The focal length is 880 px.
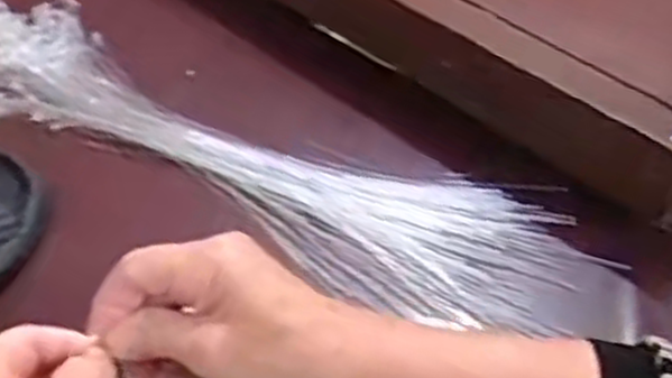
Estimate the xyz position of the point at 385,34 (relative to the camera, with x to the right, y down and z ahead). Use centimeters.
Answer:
(3.6, -11.3, 64.2)

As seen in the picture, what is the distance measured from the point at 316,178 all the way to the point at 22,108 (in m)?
0.223

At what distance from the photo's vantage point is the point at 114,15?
32.39 inches

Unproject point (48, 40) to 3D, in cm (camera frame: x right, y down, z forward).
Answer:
(-22.6, -11.7, 70.1)

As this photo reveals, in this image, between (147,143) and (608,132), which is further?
(147,143)

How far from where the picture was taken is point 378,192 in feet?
1.919

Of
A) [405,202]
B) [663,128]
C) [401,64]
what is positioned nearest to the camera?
[663,128]

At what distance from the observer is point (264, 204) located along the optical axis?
58.9 centimetres

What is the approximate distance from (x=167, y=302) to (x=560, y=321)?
24.5cm

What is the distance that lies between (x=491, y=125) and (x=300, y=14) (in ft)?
0.625

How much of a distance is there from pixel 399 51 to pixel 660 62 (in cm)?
18.3

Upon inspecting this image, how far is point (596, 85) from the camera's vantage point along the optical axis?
0.551 meters

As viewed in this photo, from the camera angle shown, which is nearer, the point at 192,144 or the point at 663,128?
the point at 663,128

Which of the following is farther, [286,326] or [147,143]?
[147,143]

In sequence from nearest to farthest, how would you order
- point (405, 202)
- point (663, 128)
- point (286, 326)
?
1. point (286, 326)
2. point (663, 128)
3. point (405, 202)

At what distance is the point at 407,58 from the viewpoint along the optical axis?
64.2 cm

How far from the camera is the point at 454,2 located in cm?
62.0

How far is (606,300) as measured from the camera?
0.533m

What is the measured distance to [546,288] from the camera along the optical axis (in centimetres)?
54.0

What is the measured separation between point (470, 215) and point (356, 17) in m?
0.184

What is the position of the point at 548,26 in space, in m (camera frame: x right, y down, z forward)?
(0.147, -0.112, 0.602)

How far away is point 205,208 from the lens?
59.1cm

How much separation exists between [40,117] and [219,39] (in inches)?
7.19
